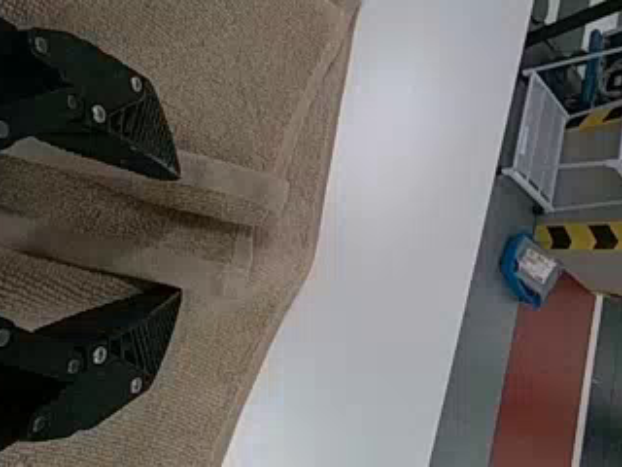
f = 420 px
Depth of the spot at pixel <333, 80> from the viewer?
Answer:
27.4 cm.
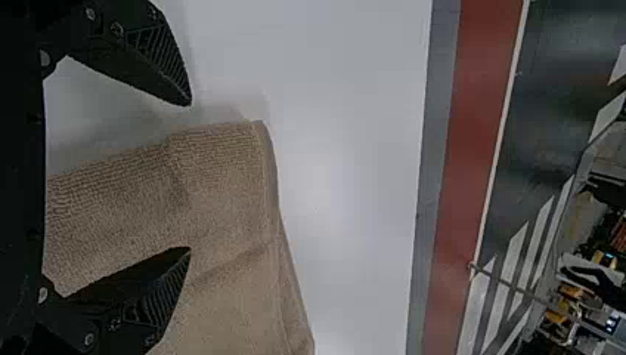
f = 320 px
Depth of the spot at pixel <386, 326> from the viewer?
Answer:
47.4 cm.
